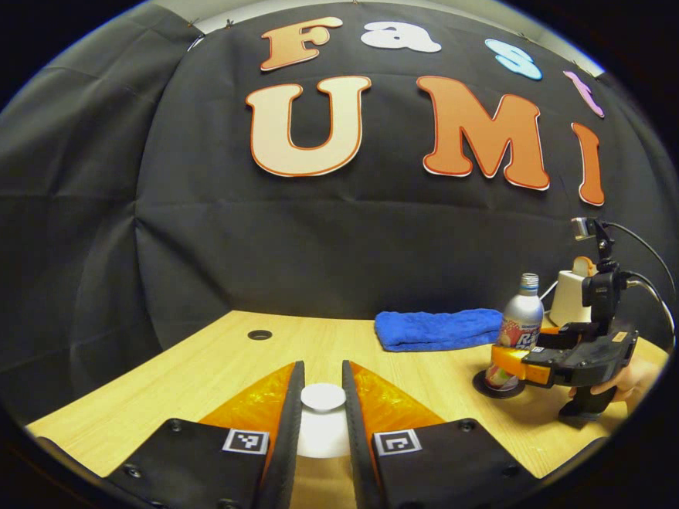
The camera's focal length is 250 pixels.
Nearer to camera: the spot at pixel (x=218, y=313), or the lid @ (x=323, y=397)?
lid @ (x=323, y=397)
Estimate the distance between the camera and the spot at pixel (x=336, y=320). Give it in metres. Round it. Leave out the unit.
0.64
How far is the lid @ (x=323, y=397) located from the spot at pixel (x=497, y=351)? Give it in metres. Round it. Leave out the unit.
0.30
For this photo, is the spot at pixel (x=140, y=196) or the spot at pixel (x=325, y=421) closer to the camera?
spot at pixel (x=325, y=421)
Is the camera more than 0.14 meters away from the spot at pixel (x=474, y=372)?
Yes
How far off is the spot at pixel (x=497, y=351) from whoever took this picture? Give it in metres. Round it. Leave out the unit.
0.27
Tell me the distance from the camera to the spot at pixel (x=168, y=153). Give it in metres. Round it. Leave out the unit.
0.53
